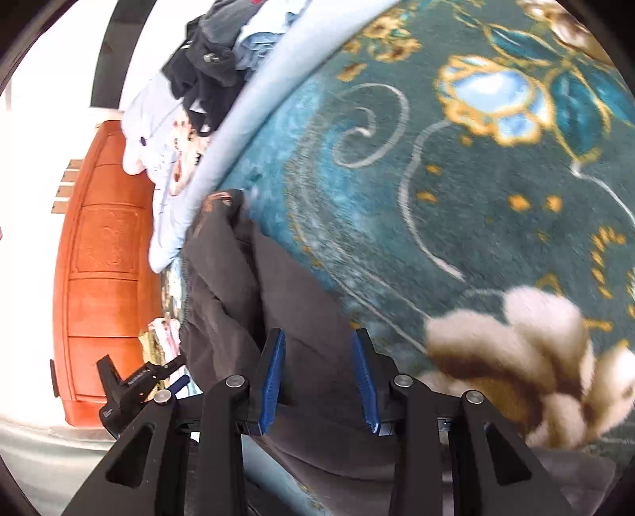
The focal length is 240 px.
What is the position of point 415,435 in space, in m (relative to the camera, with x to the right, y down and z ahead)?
(0.026, 0.043, 0.050)

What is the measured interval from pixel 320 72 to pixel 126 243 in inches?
45.02

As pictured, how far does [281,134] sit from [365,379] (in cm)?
27.6

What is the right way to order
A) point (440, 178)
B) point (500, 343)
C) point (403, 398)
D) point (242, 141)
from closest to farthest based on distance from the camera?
point (403, 398)
point (500, 343)
point (440, 178)
point (242, 141)

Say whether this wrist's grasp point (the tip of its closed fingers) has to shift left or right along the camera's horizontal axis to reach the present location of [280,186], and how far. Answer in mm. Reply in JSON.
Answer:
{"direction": "left", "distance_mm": 40}

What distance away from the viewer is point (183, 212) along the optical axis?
0.474 meters

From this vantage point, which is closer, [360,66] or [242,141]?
[360,66]

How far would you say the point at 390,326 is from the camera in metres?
0.139

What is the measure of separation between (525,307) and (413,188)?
0.092 m

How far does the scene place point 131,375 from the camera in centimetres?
23.8

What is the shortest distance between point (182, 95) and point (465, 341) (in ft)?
1.678

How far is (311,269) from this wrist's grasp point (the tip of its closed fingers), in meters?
0.080

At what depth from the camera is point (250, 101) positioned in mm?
258

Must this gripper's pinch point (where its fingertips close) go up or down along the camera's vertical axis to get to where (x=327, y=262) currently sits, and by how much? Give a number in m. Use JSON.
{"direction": "up", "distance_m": 0.045}

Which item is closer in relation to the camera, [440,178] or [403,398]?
[403,398]

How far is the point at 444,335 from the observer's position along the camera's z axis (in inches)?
4.44

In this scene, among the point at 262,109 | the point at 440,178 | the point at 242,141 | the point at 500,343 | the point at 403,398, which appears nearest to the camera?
the point at 403,398

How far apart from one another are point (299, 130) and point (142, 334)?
2.476 feet

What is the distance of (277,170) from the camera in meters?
0.256

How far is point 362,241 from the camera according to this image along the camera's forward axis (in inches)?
6.32

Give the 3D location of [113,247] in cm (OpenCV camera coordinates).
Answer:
(-95.2, -12.0, 84.5)

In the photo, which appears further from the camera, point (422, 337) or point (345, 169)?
point (345, 169)

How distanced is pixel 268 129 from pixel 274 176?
9.0cm

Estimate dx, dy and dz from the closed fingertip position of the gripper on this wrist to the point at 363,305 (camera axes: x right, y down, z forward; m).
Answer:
(0.029, -0.016, 0.026)

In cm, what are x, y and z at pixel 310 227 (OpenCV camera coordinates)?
(-0.5, -3.9, 20.5)

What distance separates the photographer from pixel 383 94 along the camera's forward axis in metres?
0.147

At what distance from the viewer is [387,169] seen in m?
0.146
